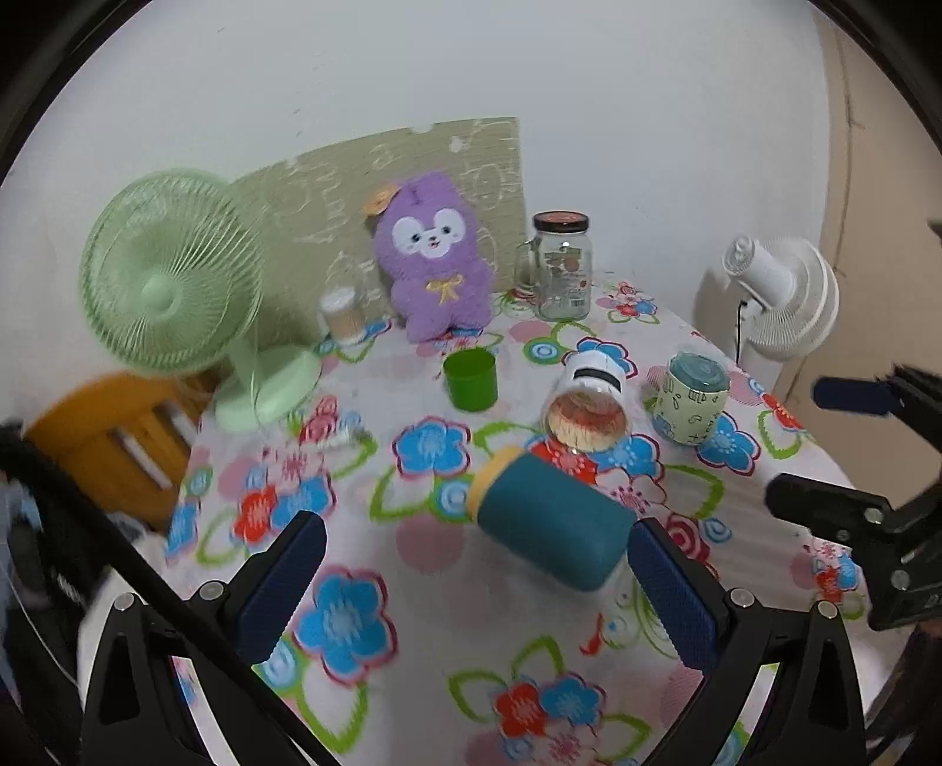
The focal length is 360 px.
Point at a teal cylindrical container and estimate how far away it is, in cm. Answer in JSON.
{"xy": [557, 522], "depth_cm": 21.5}
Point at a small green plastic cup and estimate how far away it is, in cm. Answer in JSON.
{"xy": [472, 368], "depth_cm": 37.5}
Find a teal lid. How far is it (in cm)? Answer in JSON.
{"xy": [705, 376], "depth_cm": 26.5}
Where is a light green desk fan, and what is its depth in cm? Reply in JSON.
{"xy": [175, 307], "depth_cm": 23.9}
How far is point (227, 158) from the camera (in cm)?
31.2
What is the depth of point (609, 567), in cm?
19.8
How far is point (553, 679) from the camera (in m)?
0.18
